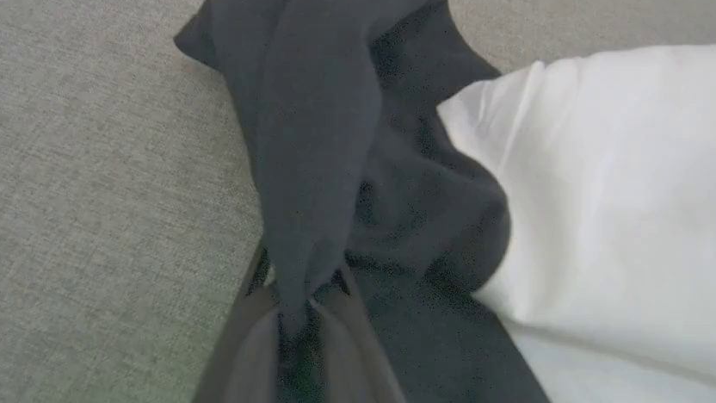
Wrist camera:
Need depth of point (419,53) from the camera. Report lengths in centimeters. Depth: 18.1 cm.
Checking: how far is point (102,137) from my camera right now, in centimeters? The camera is 13.8 cm from point (102,137).
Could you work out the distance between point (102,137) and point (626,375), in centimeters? Just about 19.4 cm.
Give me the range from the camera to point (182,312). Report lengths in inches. The camera is 4.6 in from point (182,312).
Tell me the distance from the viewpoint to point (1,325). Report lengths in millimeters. 102 mm.
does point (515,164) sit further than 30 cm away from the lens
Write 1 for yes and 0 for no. 0
